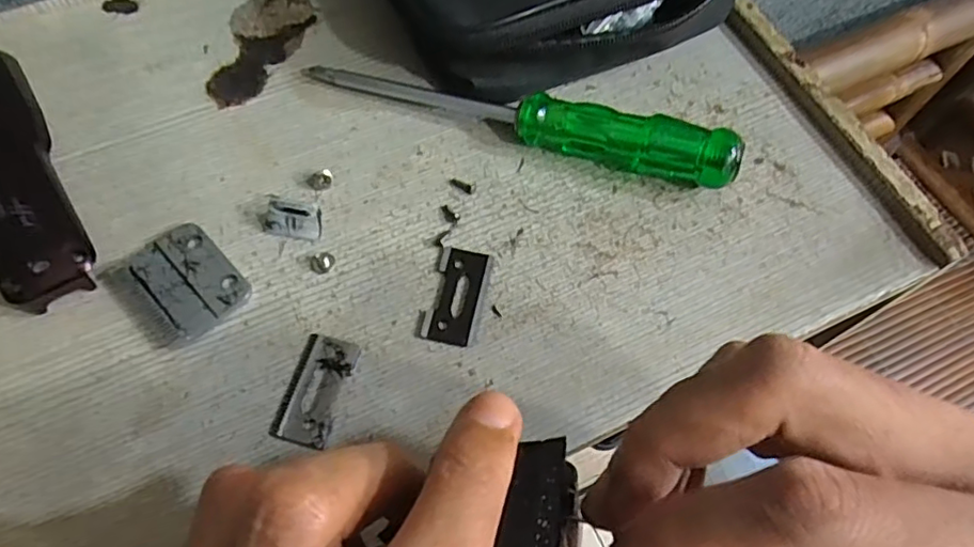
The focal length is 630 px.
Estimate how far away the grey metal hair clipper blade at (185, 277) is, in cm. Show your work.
Edge pixels: (131, 313), (218, 248)
True size parallel to the image plane ≈ 4.3 cm
Size in the image = √((218 - 131)² + (313 - 248)²) = 109 px
Depth = focal length · true size / size in the image = 630 · 4.3 / 109 = 24.9 cm
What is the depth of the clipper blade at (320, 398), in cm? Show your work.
Edge pixels: (335, 337), (294, 444)
True size parallel to the image plane ≈ 4.2 cm
Size in the image = √((335 - 294)² + (444 - 337)²) = 115 px
Depth = focal length · true size / size in the image = 630 · 4.2 / 115 = 23.0 cm
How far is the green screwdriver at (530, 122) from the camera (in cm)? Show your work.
Edge pixels: (306, 69), (740, 164)
True size parallel to the image plane ≈ 19.3 cm
Size in the image = √((740 - 306)² + (164 - 69)²) = 444 px
Depth = focal length · true size / size in the image = 630 · 19.3 / 444 = 27.4 cm
